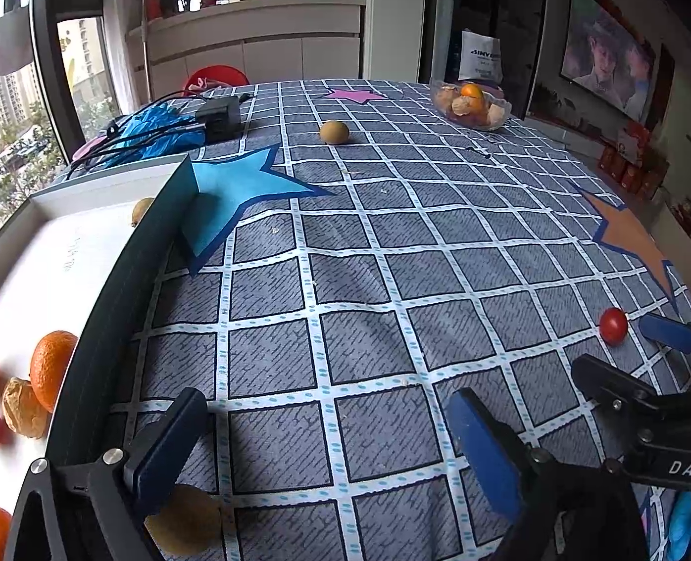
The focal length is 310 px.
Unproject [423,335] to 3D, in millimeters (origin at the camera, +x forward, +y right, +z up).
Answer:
(135, 36, -25)

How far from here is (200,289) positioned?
0.15m

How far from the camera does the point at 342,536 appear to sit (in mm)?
76

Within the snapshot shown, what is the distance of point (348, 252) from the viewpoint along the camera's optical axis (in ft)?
0.56

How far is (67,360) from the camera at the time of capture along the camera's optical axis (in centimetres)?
8.0

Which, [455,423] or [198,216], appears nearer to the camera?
[455,423]

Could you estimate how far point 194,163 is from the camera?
242 mm

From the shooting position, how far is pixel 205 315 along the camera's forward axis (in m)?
0.14

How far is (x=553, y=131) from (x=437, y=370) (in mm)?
2796

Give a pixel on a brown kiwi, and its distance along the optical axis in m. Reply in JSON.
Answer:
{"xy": [185, 521], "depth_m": 0.060}

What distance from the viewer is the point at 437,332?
0.14m

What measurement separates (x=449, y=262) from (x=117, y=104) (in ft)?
6.05

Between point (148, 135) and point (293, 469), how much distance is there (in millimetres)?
347

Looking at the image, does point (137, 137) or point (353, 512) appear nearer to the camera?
point (353, 512)

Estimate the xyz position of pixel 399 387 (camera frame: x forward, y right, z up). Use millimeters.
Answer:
(117, 22, -43)

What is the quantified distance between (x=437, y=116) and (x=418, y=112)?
28 mm

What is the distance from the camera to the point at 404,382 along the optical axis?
119 mm

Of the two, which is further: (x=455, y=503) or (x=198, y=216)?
(x=198, y=216)
